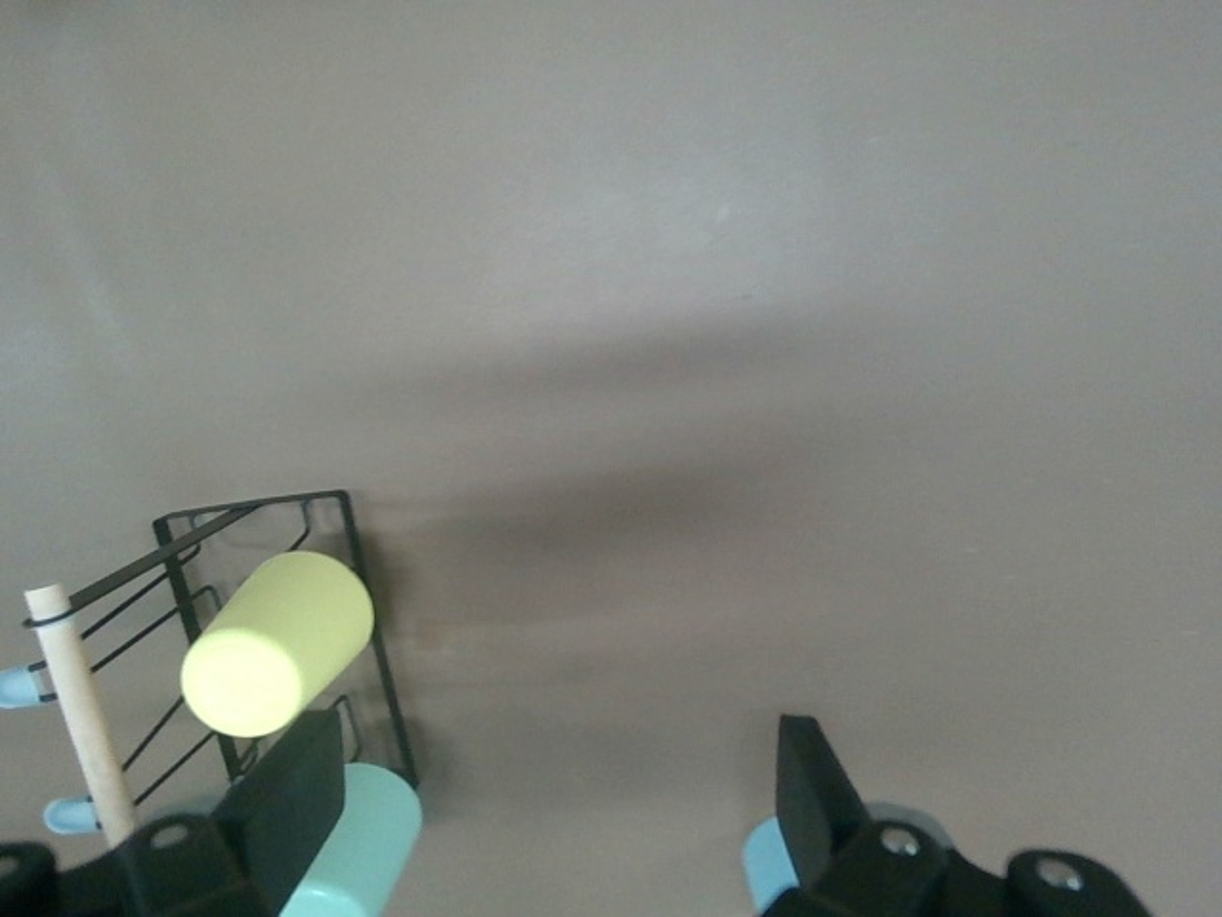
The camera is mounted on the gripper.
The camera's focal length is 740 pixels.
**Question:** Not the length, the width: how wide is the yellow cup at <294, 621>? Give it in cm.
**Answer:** 6.4 cm

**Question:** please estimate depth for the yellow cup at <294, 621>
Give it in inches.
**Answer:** 14.3 in

